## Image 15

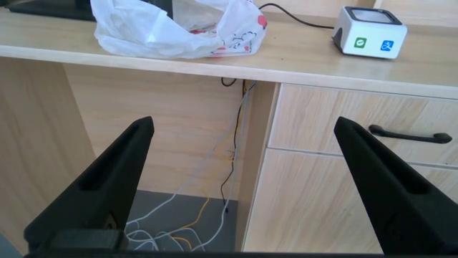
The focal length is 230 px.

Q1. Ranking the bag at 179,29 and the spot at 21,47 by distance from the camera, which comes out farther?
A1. The spot at 21,47

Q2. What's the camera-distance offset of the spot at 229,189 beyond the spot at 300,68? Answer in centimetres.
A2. 82.2 cm

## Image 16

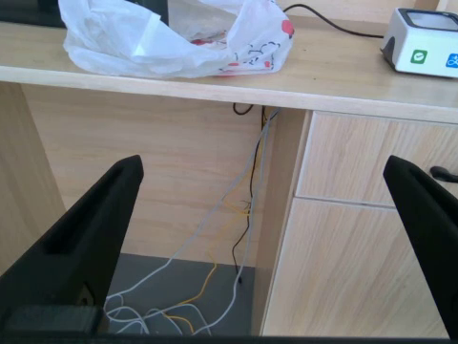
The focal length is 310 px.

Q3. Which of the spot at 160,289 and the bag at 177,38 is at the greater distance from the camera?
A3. The spot at 160,289

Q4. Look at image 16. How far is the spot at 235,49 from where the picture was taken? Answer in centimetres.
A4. 34.5 cm

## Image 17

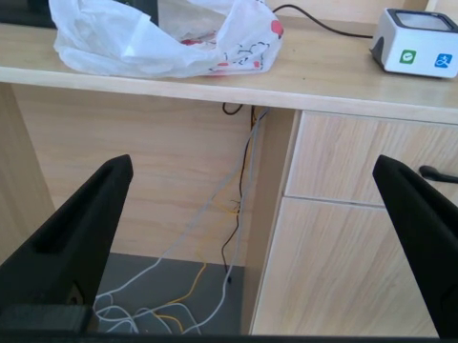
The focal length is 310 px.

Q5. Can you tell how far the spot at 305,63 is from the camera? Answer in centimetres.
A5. 42.6 cm

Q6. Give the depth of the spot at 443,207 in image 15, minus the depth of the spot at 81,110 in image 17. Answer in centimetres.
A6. -82.0 cm

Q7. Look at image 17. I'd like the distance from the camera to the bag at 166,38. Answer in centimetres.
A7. 26.0 cm

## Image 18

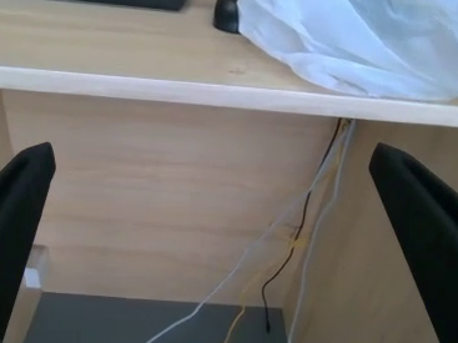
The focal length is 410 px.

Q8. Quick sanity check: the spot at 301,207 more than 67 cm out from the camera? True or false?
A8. True

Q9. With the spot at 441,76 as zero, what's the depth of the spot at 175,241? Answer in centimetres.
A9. 76.3 cm

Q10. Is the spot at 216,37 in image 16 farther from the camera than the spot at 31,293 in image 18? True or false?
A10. False

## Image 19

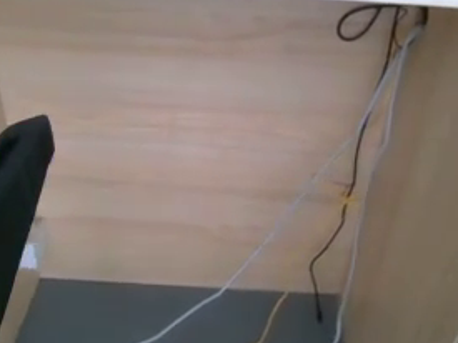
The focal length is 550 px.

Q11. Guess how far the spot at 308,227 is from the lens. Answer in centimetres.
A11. 116.2 cm

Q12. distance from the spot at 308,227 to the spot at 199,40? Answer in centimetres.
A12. 47.8 cm

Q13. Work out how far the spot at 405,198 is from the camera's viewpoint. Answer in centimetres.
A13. 86.7 cm

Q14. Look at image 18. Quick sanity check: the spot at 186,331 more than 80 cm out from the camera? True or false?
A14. True

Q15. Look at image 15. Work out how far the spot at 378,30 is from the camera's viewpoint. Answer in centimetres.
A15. 38.7 cm

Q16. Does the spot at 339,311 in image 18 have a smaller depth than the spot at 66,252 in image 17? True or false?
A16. False

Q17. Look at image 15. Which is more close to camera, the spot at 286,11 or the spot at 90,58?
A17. The spot at 90,58

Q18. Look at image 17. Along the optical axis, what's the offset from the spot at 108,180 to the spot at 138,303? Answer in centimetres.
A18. 97.2 cm

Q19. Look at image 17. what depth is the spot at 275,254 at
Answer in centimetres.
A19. 50.1 cm

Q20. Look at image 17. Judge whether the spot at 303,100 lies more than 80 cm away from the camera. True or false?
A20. False

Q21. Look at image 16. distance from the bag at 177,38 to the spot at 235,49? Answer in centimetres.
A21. 10.2 cm

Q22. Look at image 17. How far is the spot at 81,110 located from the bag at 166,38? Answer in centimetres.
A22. 73.7 cm

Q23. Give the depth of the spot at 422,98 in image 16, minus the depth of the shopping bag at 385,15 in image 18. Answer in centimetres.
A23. 5.1 cm

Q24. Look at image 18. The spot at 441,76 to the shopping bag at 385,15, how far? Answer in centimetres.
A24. 5.6 cm

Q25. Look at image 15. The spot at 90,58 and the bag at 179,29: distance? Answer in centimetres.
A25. 17.2 cm

